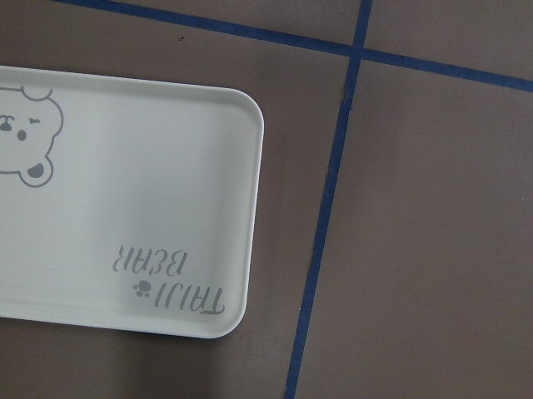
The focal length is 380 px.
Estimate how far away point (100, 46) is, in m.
0.35
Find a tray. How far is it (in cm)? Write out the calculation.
Position in the image: (130, 174)
Opposite edges: (109, 327), (133, 80)
Span in pixels = sqrt((133 - 109)^2 + (327 - 80)^2) = 248 px
Real span: about 22.5 cm
Distance = focal length * real span / span in pixels = 380 * 22.5 / 248 = 34.5 cm
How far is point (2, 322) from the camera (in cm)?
35.1
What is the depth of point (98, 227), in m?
0.35
